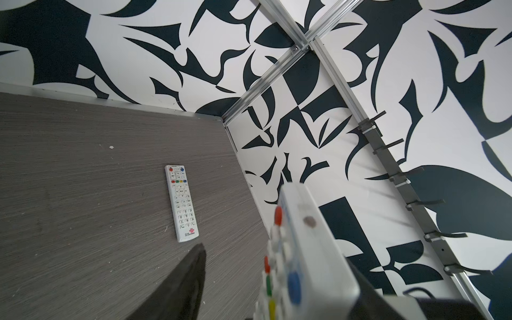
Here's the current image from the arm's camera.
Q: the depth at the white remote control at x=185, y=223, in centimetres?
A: 42.8 cm
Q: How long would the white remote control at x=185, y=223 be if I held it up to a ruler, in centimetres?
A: 18.3 cm
